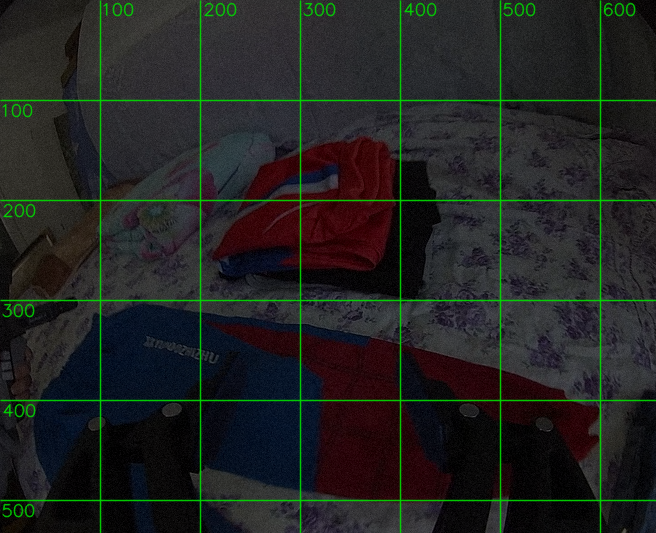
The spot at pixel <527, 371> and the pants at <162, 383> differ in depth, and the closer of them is the spot at pixel <527, 371>.
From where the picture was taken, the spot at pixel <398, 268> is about 28 cm away.
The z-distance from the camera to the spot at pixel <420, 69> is 43 cm.
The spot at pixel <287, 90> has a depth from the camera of 60 cm.
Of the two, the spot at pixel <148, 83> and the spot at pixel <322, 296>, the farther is the spot at pixel <148, 83>.
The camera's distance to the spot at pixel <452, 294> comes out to 29 cm.
